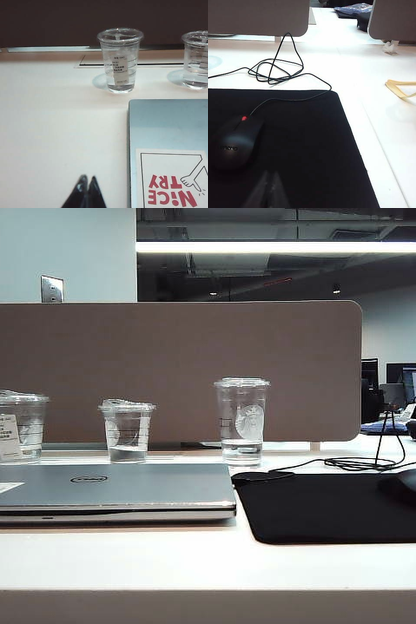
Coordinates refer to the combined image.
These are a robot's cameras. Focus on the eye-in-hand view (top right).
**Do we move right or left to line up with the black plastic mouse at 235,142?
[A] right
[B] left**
B

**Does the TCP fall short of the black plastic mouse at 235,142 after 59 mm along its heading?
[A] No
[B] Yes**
B

